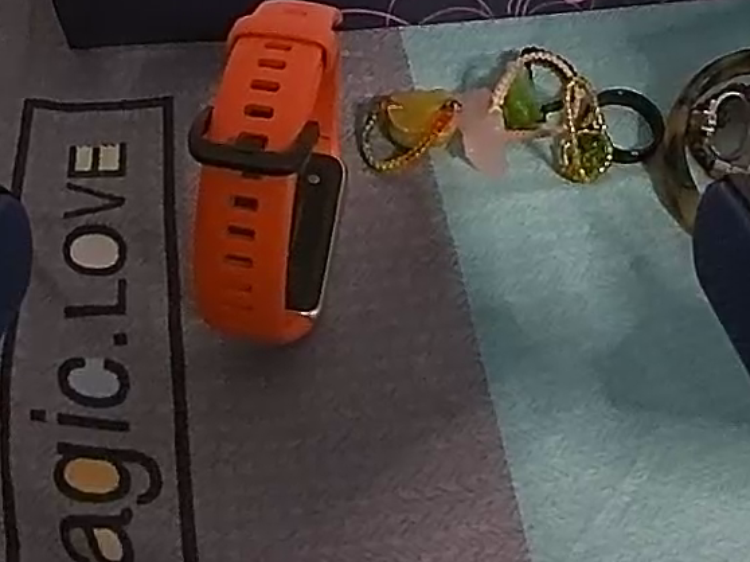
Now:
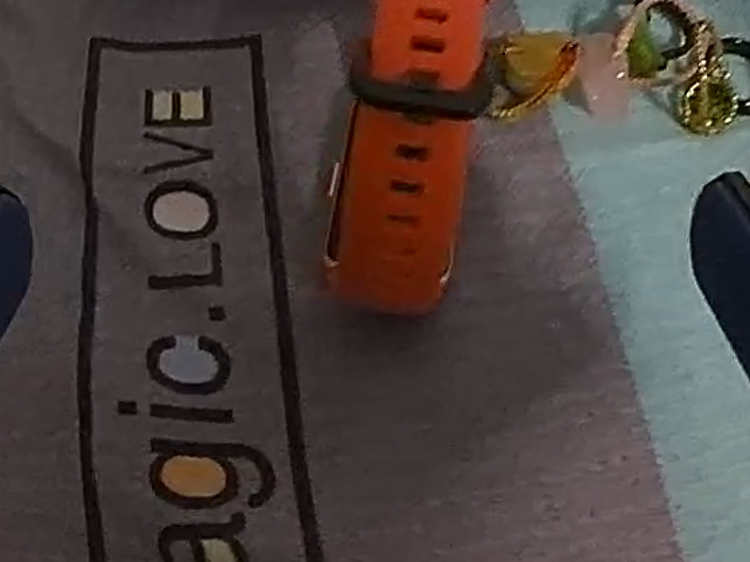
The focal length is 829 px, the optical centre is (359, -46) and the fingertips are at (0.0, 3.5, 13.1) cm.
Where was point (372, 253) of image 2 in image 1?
[217, 290]
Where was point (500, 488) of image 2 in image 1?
[360, 501]
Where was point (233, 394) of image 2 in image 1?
[130, 408]
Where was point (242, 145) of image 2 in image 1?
[150, 195]
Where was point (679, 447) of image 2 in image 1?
[534, 473]
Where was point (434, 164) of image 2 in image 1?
[263, 214]
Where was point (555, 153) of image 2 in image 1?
[434, 203]
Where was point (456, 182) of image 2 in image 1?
[283, 229]
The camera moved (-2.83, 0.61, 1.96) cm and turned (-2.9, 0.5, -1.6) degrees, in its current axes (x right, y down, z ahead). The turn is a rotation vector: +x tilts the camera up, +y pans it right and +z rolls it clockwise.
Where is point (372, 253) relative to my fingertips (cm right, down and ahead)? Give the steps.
Match in image 1: (217, 290)
Lens distortion: too large to triangulate
Depth ≈ 11.3 cm
Right of the camera ≈ 0.2 cm
Down from the camera ≈ 4.3 cm
Offset = (right, down, depth) - fingertips = (0.2, 4.3, 11.3) - (0.0, 3.5, 13.1) = (0.2, 0.8, -1.8) cm
Between the fingers? yes
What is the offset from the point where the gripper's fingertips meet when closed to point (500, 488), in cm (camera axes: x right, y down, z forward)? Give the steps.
Match in image 1: (360, 501)
Lens distortion: too large to triangulate
Depth ≈ 12.0 cm
Right of the camera ≈ 2.4 cm
Down from the camera ≈ 9.2 cm
Offset = (right, down, depth) - fingertips = (2.4, 9.2, 12.0) - (0.0, 3.5, 13.1) = (2.4, 5.7, -1.1) cm
Between the fingers? no
